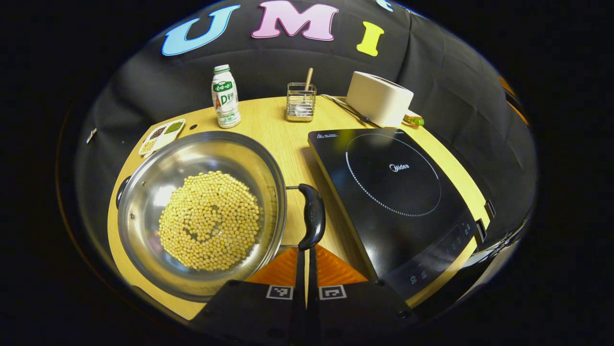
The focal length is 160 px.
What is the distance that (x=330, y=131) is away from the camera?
284 mm

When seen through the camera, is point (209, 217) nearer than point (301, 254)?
No

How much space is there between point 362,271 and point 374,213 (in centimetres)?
9.7

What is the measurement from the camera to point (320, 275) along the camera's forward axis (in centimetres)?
8.1

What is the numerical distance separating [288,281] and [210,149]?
259 millimetres

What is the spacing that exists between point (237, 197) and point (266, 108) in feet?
1.233

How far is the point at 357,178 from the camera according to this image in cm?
21.4

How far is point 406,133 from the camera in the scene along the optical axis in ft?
1.043

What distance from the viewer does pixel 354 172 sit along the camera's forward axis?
0.722 feet

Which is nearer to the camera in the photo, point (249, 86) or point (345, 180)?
point (345, 180)

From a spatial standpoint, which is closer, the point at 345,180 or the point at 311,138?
the point at 345,180

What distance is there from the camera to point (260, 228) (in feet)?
0.623

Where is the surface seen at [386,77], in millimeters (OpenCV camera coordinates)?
(491, -679, 653)

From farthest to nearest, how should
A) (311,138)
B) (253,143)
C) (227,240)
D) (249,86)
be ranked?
(249,86), (311,138), (253,143), (227,240)

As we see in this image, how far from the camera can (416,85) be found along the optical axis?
0.668 meters

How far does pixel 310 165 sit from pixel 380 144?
0.148 metres

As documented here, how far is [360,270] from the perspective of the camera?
0.166 m

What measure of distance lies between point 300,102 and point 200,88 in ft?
1.475

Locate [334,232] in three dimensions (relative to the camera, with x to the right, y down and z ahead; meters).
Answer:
(0.041, 0.094, 0.208)

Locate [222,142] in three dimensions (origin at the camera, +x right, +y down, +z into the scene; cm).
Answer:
(-14.2, -6.4, 22.7)

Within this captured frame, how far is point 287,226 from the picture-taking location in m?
0.212

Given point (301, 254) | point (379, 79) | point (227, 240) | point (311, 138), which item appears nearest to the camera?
point (301, 254)

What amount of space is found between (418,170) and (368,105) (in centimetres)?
28.6
